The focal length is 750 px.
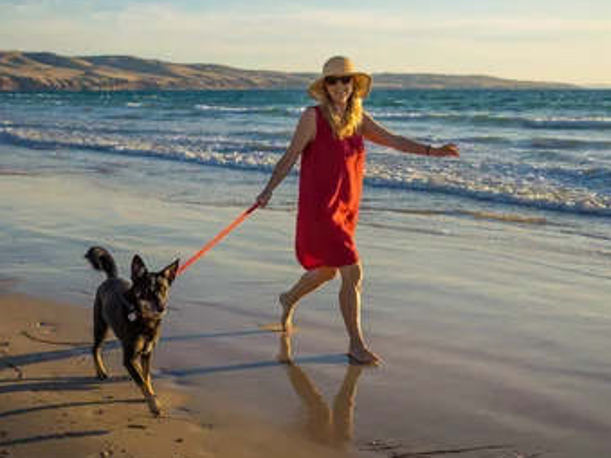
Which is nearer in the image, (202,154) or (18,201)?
(18,201)

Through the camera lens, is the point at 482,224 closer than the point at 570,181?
Yes

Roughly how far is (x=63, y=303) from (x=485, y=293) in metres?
3.39

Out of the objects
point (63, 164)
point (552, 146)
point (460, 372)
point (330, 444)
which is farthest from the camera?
point (552, 146)

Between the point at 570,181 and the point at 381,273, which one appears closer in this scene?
the point at 381,273

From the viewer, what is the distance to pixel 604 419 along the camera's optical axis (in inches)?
151

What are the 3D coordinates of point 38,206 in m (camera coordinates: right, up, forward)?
(-3.67, 0.32, 10.45)

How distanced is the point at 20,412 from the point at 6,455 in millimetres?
490

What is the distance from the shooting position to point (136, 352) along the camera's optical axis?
12.8 ft

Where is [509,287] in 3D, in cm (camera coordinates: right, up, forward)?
(175, -50, 644)

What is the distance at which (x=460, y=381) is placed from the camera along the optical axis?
4357 millimetres

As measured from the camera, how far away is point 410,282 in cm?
667

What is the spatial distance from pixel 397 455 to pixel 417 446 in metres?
0.14

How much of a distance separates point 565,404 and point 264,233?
5267mm

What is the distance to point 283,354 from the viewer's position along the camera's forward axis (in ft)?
16.0

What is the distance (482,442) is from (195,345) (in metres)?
2.14

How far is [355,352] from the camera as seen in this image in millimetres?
4745

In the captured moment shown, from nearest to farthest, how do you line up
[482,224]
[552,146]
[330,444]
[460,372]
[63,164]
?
1. [330,444]
2. [460,372]
3. [482,224]
4. [63,164]
5. [552,146]

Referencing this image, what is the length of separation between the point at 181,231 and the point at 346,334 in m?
4.01

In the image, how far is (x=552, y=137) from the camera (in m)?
25.1

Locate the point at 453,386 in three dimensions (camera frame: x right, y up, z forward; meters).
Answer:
(0.84, -0.89, 4.28)

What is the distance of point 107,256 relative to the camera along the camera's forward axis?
445 cm

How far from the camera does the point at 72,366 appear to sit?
4528mm
